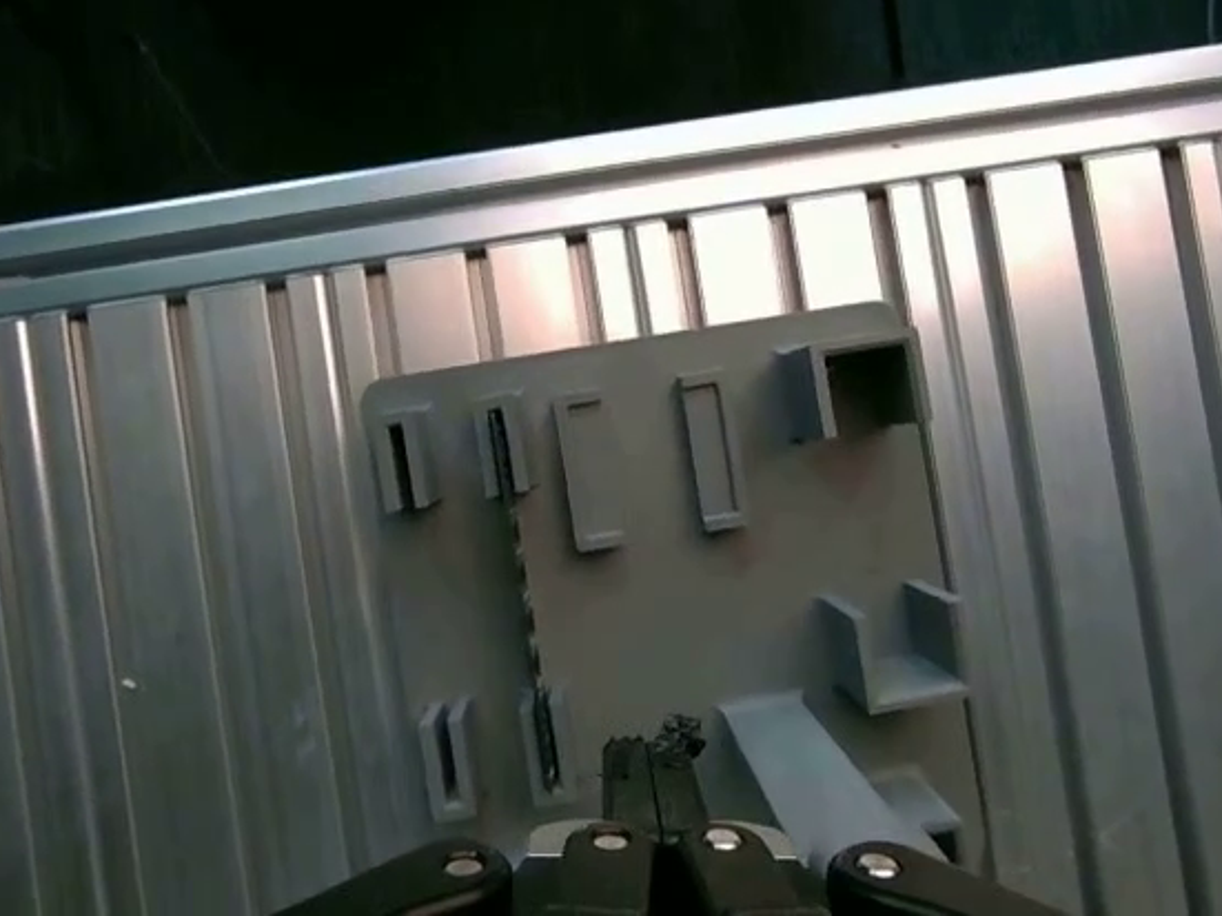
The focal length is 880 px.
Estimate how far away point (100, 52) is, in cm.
116.6
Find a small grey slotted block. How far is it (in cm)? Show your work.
Location: (446, 721)
Edges: (445, 705), (450, 822)
Size in pixels = √((450 − 445)² + (822 − 705)²) = 117 px
True size ≈ 4.0 cm
Distance from the camera = focal length × true size / size in pixels = 880 × 4.0 / 117 = 30.1 cm
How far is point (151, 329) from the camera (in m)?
0.342
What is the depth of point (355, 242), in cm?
34.3
